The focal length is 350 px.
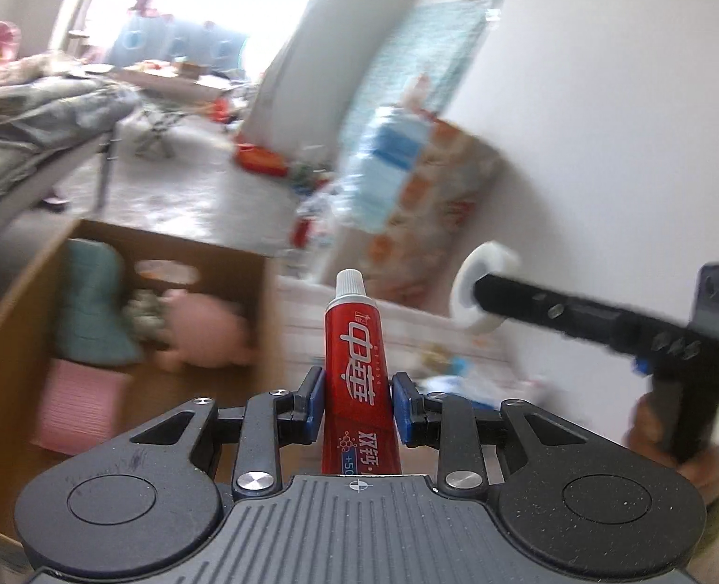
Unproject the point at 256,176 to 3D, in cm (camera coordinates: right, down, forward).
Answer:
(-65.8, -74.2, 211.3)

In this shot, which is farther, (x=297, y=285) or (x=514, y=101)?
(x=514, y=101)

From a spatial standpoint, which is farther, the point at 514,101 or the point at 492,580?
the point at 514,101

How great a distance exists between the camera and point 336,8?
6.089 feet

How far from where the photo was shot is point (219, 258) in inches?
16.22

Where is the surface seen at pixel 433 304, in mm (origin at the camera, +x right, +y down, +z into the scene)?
(211, 36, 997)

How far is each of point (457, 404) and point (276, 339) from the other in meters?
0.244

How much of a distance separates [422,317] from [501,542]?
0.636 meters

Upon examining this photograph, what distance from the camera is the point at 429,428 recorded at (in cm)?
9.8

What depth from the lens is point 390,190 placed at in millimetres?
1034

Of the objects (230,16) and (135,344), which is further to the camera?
(230,16)

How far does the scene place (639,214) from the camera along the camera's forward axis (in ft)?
1.582

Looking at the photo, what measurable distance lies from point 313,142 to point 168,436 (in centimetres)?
252.9

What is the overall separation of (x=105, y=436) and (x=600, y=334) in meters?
0.387

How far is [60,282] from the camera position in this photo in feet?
0.988

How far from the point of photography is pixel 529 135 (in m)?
0.779

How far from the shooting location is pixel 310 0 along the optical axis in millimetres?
1810

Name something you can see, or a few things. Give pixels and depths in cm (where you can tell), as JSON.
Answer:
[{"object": "red toothpaste tube", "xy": [362, 362], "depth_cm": 13.4}, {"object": "open cardboard box", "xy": [21, 315]}]
